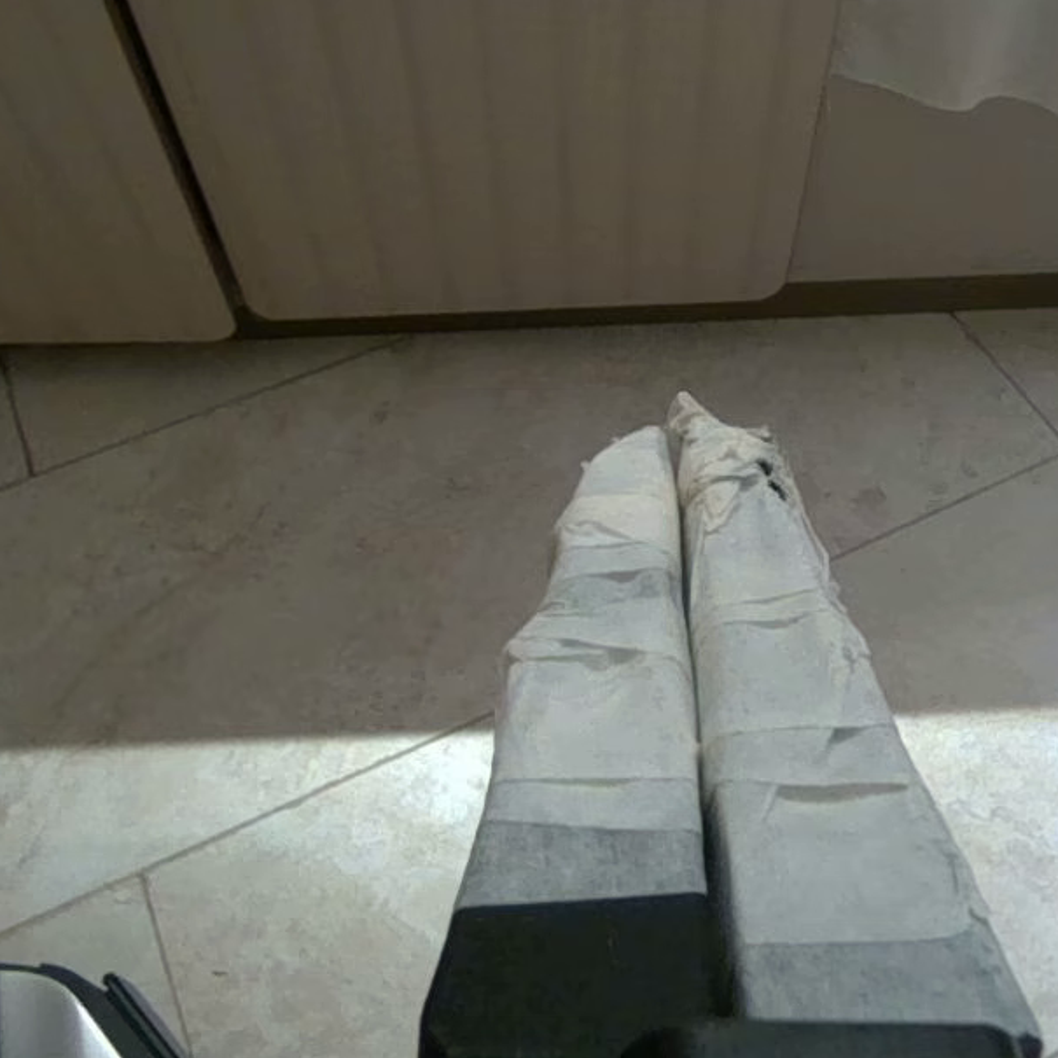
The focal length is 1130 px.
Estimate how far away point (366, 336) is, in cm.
94.8
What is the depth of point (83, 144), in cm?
74.1
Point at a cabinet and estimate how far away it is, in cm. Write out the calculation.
Position in the image: (511, 95)
Opposite edges: (168, 102), (819, 102)
Size in the image = 819 - 168 = 651 px
Actual size ~ 41.8 cm
Depth = focal length * actual size / size in the image = 1130 * 41.8 / 651 = 72.6 cm
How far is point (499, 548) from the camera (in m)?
0.838
